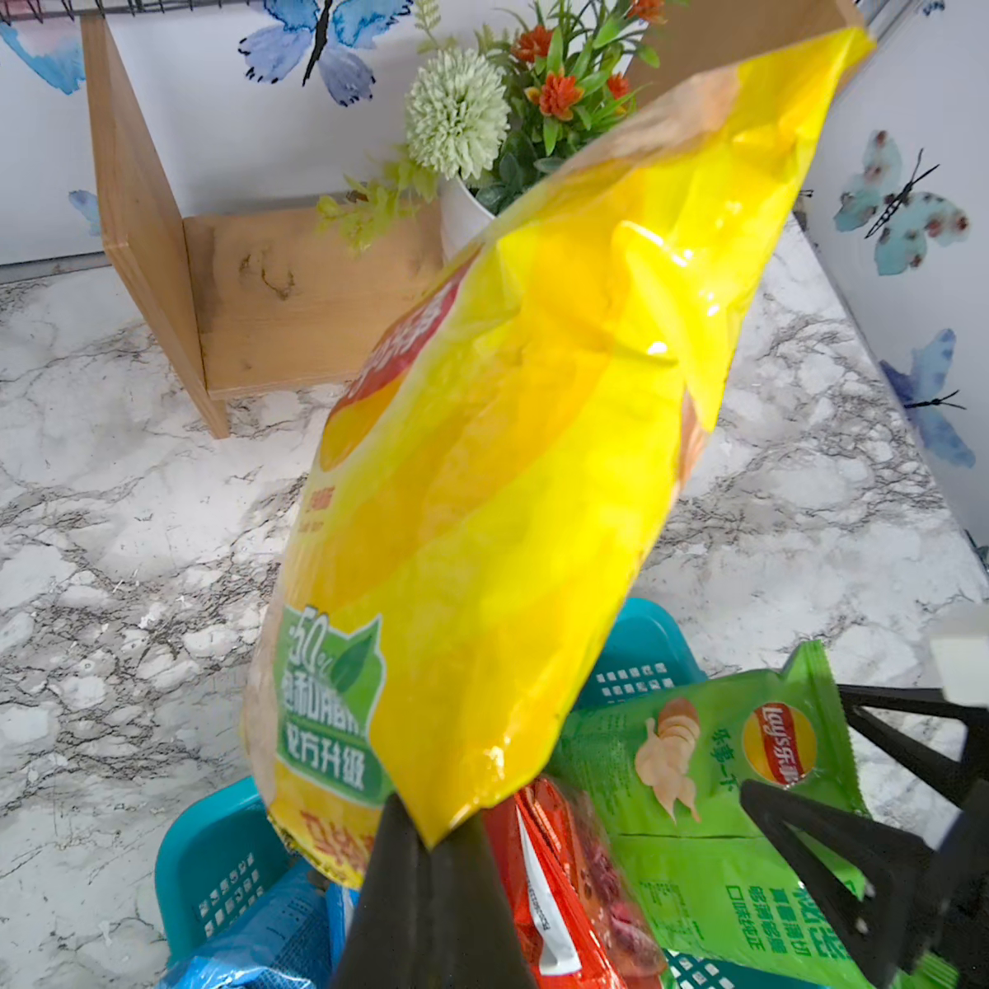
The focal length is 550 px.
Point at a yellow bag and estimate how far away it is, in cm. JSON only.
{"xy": [522, 420], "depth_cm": 8.2}
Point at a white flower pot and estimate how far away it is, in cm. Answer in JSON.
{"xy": [451, 197], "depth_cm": 35.5}
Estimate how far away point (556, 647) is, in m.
0.076
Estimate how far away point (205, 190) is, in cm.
50.0
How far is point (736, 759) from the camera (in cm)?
30.1
